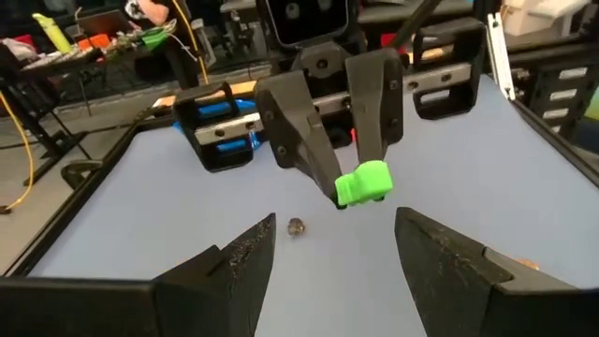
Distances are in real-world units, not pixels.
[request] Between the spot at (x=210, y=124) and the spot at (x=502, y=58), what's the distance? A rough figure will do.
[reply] 56 cm.
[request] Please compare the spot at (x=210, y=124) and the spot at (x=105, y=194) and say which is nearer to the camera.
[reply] The spot at (x=210, y=124).
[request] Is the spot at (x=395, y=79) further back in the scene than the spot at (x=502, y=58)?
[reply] No.
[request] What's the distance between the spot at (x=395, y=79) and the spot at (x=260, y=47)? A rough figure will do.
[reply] 353 cm.
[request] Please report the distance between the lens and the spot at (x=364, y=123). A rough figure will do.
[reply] 14 cm.
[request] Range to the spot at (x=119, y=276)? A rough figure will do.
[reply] 37 cm.
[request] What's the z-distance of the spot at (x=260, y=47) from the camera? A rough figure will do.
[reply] 338 cm.
